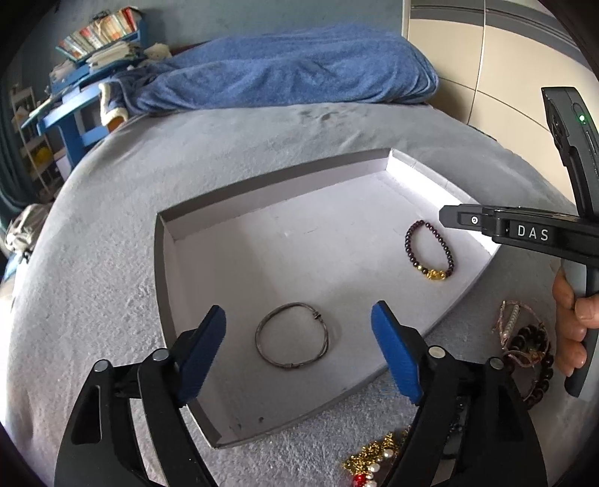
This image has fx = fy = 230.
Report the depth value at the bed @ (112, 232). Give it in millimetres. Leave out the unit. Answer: 212
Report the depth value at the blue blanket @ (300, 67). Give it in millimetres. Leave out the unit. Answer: 658
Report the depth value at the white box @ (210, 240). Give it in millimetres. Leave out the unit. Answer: 203
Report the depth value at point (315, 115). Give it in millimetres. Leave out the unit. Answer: 521
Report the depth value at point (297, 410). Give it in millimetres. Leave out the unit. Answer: 108
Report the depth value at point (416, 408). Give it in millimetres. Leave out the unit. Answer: 104
